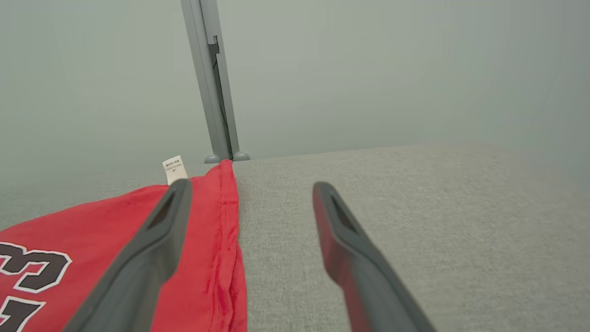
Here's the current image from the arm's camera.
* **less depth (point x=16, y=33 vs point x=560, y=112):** point x=16, y=33
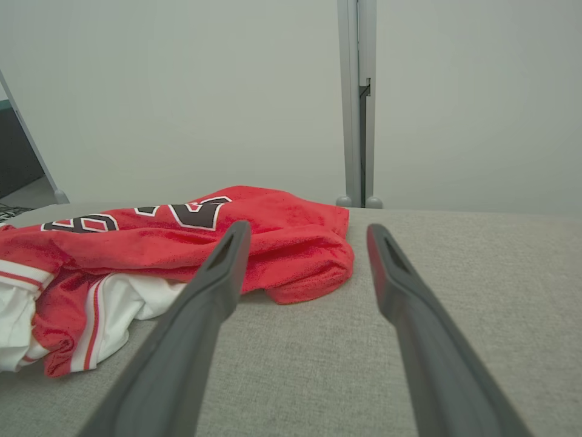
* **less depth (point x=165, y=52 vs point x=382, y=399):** point x=382, y=399
